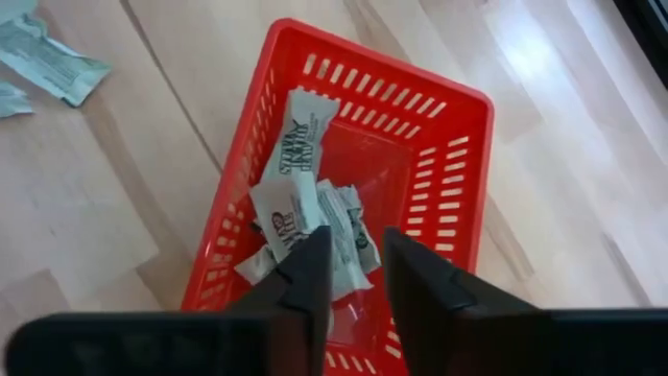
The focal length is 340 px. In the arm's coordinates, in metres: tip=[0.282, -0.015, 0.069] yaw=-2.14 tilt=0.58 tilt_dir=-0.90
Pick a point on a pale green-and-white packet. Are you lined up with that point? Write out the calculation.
Pale green-and-white packet: pixel (68, 73)
Going straight down, the gripper lands at: (321, 248)
Gap right in the picture ≈ -0.128 m
Gap up in the picture ≈ 0.081 m
Picture right, in the arm's axes = (cos(yaw), sin(yaw)) = (cos(-2.14), sin(-2.14)) = (-0.539, -0.842)
Picture up, in the arm's axes = (-sin(yaw), cos(yaw)) = (0.842, -0.539)
Move = gap right × picture right + gap up × picture up = -0.128 × (-0.539, -0.842) + 0.081 × (0.842, -0.539) = (0.137, 0.064) m
Goal = tip + move = (0.282, -0.015) + (0.137, 0.064) = (0.419, 0.049) m
Length of the move = √(0.137² + 0.064²) = 0.151 m
Lined up (within 0.02 m)? 0.151 ≥ 0.02, so no
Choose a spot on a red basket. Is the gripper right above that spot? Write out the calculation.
Red basket: pixel (407, 141)
Going straight down, the gripper lands at: (321, 248)
Gap right in the picture ≈ 0.050 m
Gap up in the picture ≈ 0.063 m
Picture right, in the arm's axes = (cos(yaw), sin(yaw)) = (cos(-2.14), sin(-2.14)) = (-0.539, -0.842)
Picture up, in the arm's axes = (-sin(yaw), cos(yaw)) = (0.842, -0.539)
Move = gap right × picture right + gap up × picture up = 0.050 × (-0.539, -0.842) + 0.063 × (0.842, -0.539) = (0.026, -0.076) m
Goal = tip + move = (0.282, -0.015) + (0.026, -0.076) = (0.308, -0.091) m
Length of the move = √(0.026² + (-0.076)²) = 0.080 m
Lined up (within 0.02 m)? 0.080 ≥ 0.02, so no
